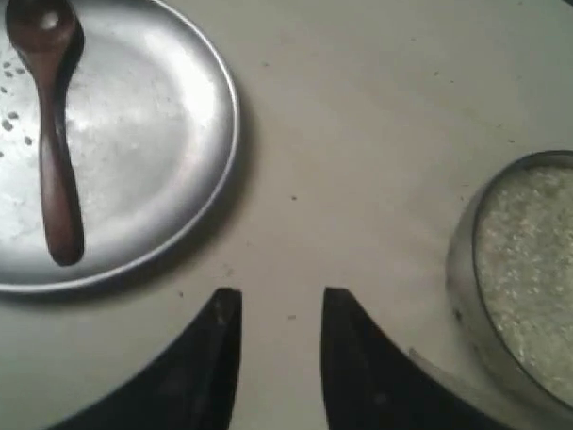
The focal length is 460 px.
**Question:** For my depth test, please say which of the point at column 453, row 74 and the point at column 441, row 229 is the farther object.
1) the point at column 441, row 229
2) the point at column 453, row 74
**Answer:** 2) the point at column 453, row 74

